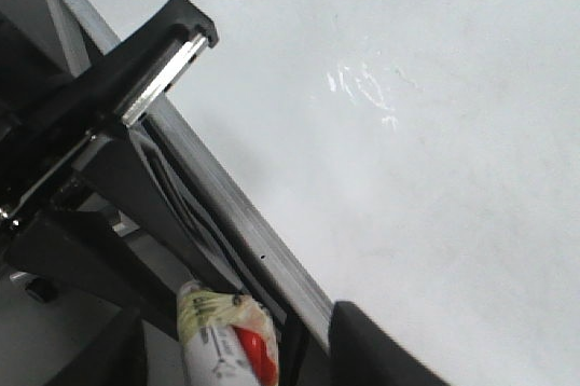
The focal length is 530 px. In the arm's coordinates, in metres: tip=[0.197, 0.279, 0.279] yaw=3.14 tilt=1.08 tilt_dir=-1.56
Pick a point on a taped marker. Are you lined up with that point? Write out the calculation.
Taped marker: pixel (220, 369)
Where the gripper would land if it went straight down: (242, 344)
Offset right in the image ≈ -0.004 m
Offset up in the image ≈ -0.011 m
Image right, in the arm's axes = (cos(yaw), sin(yaw)) = (cos(3.14), sin(3.14)) = (-1.000, 0.002)
Image up, in the arm's axes = (-sin(yaw), cos(yaw)) = (-0.002, -1.000)
Move = offset right × image right + offset up × image up = -0.004 × (-1.000, 0.002) + (-0.011) × (-0.002, -1.000) = (0.004, 0.011) m
New position = tip + move = (0.197, 0.279) + (0.004, 0.011) = (0.201, 0.290) m
Distance to move = √(0.004² + 0.011²) = 0.012 m
Lined up (within 0.02 m)? 0.012 < 0.02, so yes
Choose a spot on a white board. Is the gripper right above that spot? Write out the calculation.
White board: pixel (408, 137)
Where the gripper would land if it went straight down: (242, 344)
Offset right in the image ≈ 0.086 m
Offset up in the image ≈ 0.144 m
Image right, in the arm's axes = (cos(yaw), sin(yaw)) = (cos(3.14), sin(3.14)) = (-1.000, 0.002)
Image up, in the arm's axes = (-sin(yaw), cos(yaw)) = (-0.002, -1.000)
Move = offset right × image right + offset up × image up = 0.086 × (-1.000, 0.002) + 0.144 × (-0.002, -1.000) = (-0.086, -0.144) m
New position = tip + move = (0.197, 0.279) + (-0.086, -0.144) = (0.111, 0.135) m
Distance to move = √((-0.086)² + (-0.144)²) = 0.168 m
Lined up (within 0.02 m)? 0.168 ≥ 0.02, so no
